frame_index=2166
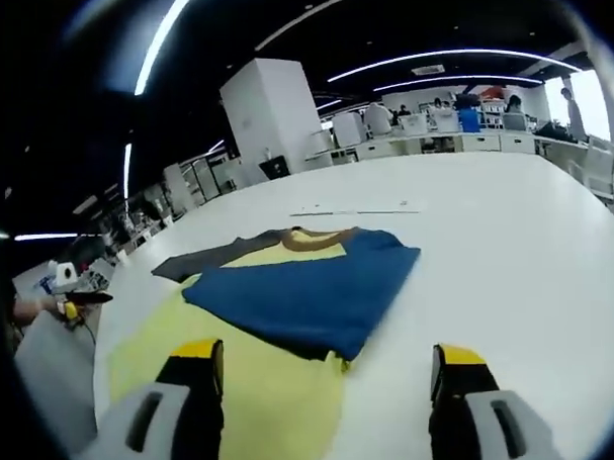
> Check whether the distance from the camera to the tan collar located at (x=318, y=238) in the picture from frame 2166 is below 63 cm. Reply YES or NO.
YES
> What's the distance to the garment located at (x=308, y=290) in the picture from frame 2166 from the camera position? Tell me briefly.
Estimated at 21.4 cm.
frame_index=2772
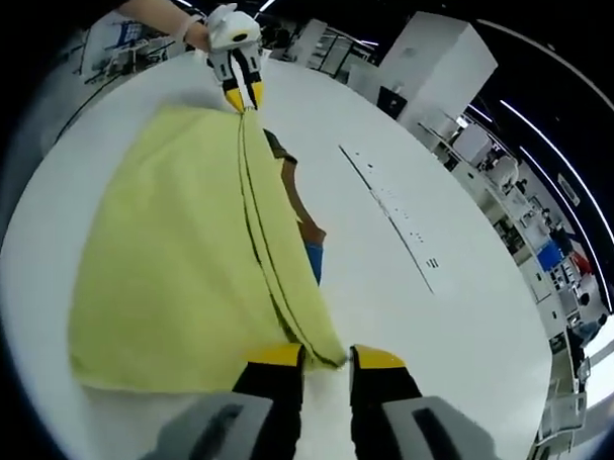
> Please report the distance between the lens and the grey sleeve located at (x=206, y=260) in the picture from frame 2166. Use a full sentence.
The grey sleeve located at (x=206, y=260) in the picture from frame 2166 sits about 41.4 cm away.
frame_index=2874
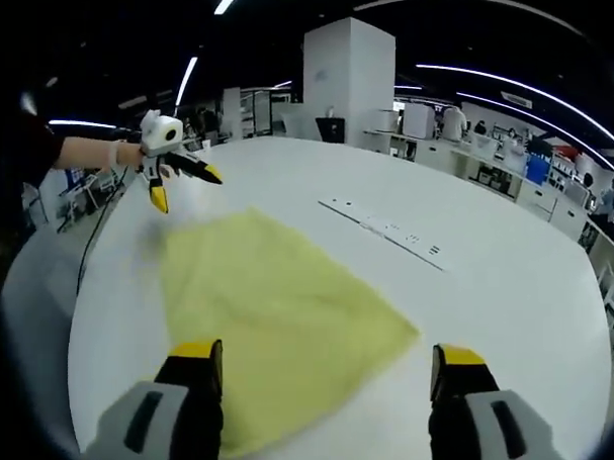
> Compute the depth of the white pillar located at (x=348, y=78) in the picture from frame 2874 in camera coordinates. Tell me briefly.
I'd estimate 218.9 cm.
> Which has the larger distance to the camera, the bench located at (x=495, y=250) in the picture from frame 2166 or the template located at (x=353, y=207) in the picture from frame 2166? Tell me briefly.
Farther: the template
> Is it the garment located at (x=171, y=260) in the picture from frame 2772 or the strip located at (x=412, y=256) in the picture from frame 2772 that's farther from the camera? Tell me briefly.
The strip is further away.
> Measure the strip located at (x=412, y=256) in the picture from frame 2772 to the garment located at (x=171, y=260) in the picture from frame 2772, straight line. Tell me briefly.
roughly 25.4 cm
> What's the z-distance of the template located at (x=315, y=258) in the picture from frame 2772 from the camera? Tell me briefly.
Roughly 17.8 cm.
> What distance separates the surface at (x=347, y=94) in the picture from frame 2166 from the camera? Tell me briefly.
547.3 cm or so.
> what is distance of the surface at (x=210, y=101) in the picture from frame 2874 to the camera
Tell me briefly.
It's roughly 461.3 cm from the lens.
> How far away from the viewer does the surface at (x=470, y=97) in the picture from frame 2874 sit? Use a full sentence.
The surface at (x=470, y=97) in the picture from frame 2874 sits about 374.8 cm away.
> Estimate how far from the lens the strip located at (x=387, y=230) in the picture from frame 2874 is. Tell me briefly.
It's about 34.5 cm away.
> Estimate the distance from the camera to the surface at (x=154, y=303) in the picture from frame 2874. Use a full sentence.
The surface at (x=154, y=303) in the picture from frame 2874 sits about 21.5 cm away.
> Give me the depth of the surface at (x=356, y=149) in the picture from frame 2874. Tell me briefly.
It's about 103.9 cm away.
